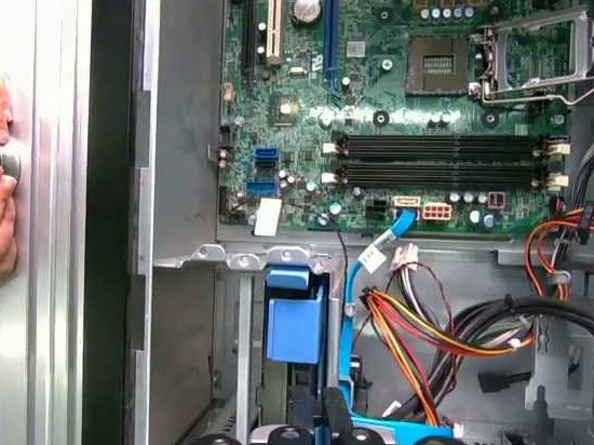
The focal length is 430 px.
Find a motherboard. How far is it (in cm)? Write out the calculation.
Pixel: (360, 117)
Edge pixels: (221, 96), (567, 107)
Span in pixels = √((567 - 221)² + (107 - 96)²) = 346 px
True span ≈ 24.8 cm
Depth = focal length × true span / span in pixels = 430 × 24.8 / 346 = 30.8 cm
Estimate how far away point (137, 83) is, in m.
0.18
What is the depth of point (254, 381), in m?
0.19
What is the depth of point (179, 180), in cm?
27.1
